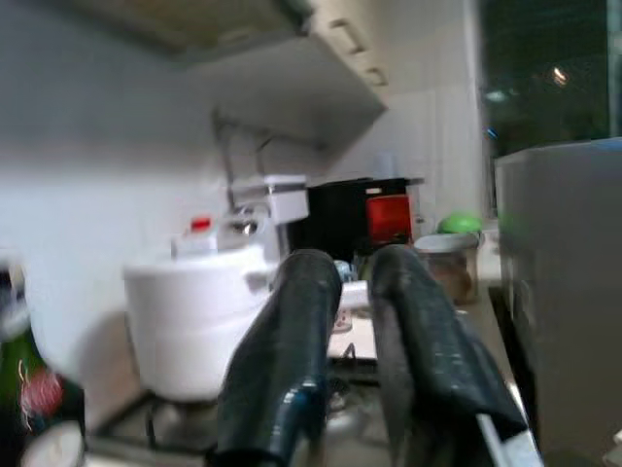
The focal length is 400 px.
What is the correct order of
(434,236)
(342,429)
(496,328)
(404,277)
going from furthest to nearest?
(434,236) → (496,328) → (342,429) → (404,277)

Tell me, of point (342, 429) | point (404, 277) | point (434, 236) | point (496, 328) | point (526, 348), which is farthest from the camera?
point (434, 236)

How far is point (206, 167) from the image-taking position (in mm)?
895

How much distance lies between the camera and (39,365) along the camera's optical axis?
42.0 centimetres

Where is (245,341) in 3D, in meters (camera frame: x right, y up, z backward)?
(-0.012, -0.018, -0.068)

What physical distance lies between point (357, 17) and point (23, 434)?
3.483 ft

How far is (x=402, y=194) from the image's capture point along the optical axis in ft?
3.42

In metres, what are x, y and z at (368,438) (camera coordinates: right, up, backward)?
(0.060, -0.225, -0.440)

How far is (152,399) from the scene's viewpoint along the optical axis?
0.57 m

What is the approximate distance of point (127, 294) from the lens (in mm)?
494

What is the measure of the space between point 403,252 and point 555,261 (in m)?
0.48

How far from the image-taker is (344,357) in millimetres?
632

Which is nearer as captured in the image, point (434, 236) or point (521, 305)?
point (521, 305)

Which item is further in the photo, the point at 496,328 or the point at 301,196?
the point at 301,196

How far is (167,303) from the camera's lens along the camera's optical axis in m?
0.47

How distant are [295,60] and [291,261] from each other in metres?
0.90

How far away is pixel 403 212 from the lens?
1041 millimetres

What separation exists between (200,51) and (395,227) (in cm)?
62.6

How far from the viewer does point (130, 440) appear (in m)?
0.48

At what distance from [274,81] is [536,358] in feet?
2.79

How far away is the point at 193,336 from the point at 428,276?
0.45m

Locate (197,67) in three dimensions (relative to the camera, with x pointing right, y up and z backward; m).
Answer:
(-0.252, 0.362, -0.848)

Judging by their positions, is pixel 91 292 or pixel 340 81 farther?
pixel 340 81
